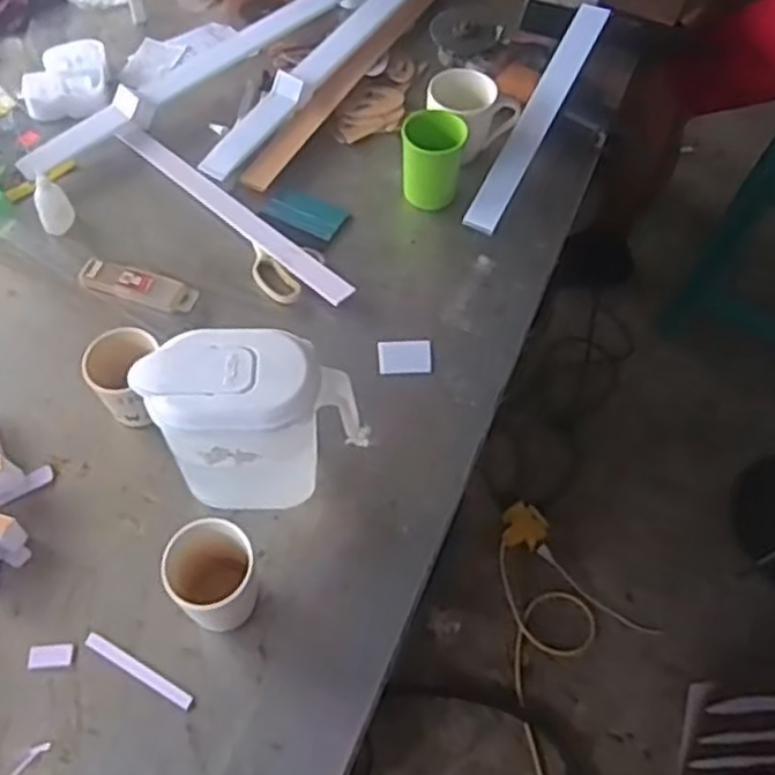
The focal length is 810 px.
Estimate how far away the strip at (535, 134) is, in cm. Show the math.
Edge pixels: (598, 6), (476, 231)
Physical size ≈ 32.7 cm
Apparent size = √((598 - 476)² + (231 - 6)²) = 256 px
Distance = focal length · physical size / apparent size = 810 · 32.7 / 256 = 103.5 cm
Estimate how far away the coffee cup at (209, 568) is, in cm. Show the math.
Edge pixels: (211, 517), (211, 633)
Physical size ≈ 9.8 cm
Apparent size = 633 - 517 = 116 px
Distance = focal length · physical size / apparent size = 810 · 9.8 / 116 = 68.4 cm
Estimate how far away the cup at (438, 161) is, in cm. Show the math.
Edge pixels: (439, 110), (418, 210)
Physical size ≈ 12.3 cm
Apparent size = √((439 - 418)² + (210 - 110)²) = 102 px
Distance = focal length · physical size / apparent size = 810 · 12.3 / 102 = 97.7 cm
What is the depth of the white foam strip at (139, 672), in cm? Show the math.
Edge pixels: (87, 637), (193, 707)
Physical size ≈ 10.8 cm
Apparent size = √((193 - 87)² + (707 - 637)²) = 127 px
Distance = focal length · physical size / apparent size = 810 · 10.8 / 127 = 68.9 cm
